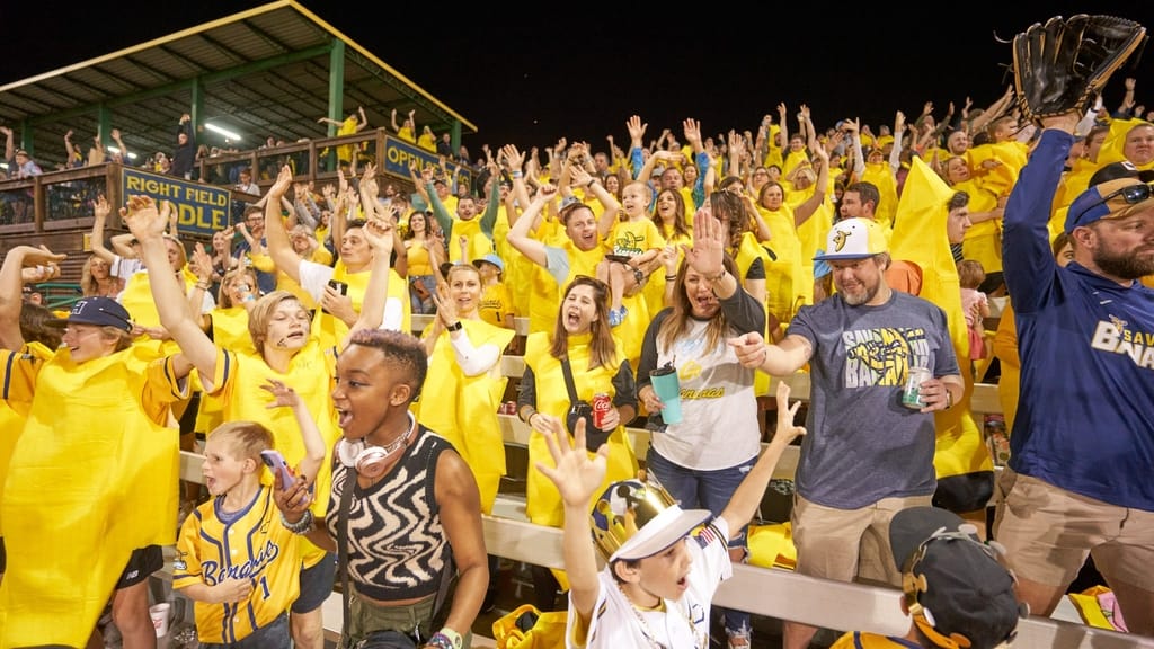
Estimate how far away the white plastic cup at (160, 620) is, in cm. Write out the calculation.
Edges: (160, 603), (160, 638)
True size: about 19.7 cm
Apparent size = 638 - 603 = 35 px
Focal length: about 560 px
Distance = focal length * true size / apparent size = 560 * 19.7 / 35 = 315.2 cm
